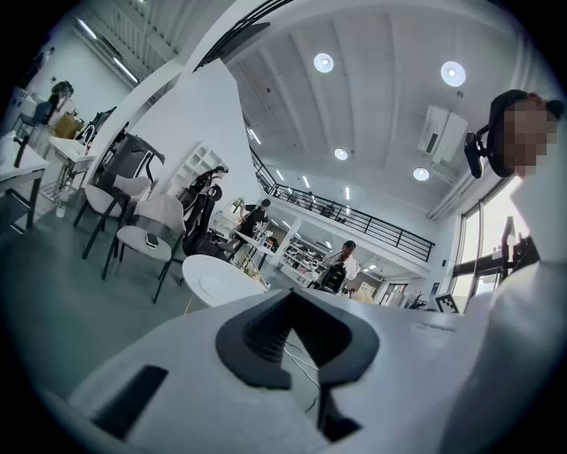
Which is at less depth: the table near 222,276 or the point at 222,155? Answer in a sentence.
It's the table near 222,276.
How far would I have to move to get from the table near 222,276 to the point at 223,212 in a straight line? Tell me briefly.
Roughly 3.55 m in a straight line.
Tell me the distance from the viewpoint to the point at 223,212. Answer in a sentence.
It's roughly 3.84 m from the lens.
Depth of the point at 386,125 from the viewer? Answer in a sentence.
The depth is 3.40 m.
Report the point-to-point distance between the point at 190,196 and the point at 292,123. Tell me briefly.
Around 5.58 m, point to point.
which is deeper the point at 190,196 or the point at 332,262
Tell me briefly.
Farther: the point at 190,196
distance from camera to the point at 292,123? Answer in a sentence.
The point at 292,123 sits about 5.44 m away.
